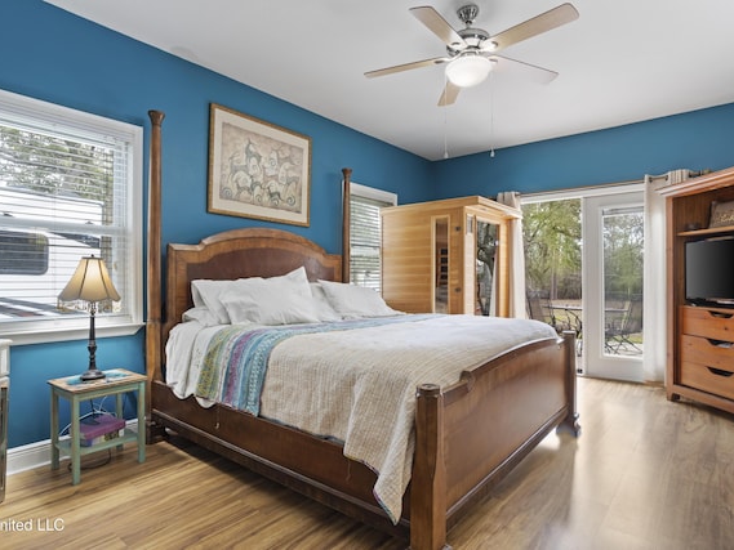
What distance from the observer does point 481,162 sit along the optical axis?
548 cm

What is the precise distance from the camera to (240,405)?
217 centimetres

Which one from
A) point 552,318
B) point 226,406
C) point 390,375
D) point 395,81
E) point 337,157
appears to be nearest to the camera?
point 390,375

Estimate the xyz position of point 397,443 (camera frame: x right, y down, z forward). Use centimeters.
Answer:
(11, 60, 154)

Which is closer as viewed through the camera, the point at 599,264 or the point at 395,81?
the point at 395,81

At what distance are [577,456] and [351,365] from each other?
1.73 metres

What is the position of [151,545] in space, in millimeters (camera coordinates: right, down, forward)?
(-853, 1072, 1726)

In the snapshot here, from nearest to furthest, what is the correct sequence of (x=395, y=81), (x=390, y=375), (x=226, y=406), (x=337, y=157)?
1. (x=390, y=375)
2. (x=226, y=406)
3. (x=395, y=81)
4. (x=337, y=157)

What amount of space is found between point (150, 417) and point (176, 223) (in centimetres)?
134

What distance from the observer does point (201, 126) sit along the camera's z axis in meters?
3.28

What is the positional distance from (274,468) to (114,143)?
2277 mm

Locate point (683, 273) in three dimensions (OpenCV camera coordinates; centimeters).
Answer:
(279, -1, 388)

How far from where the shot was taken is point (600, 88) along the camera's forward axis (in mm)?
3642

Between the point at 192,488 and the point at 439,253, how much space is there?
122 inches

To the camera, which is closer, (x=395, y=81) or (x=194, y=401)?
(x=194, y=401)

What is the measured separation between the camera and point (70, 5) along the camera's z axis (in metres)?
2.55

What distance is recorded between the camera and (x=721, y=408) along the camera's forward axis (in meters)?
3.47

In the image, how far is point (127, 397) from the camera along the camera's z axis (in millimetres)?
2917

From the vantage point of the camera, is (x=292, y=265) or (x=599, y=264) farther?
(x=599, y=264)

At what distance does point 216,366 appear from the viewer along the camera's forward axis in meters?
2.36

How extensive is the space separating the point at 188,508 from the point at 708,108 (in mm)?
5151

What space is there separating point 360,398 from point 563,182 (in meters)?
4.13

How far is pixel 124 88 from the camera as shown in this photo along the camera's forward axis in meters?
2.85
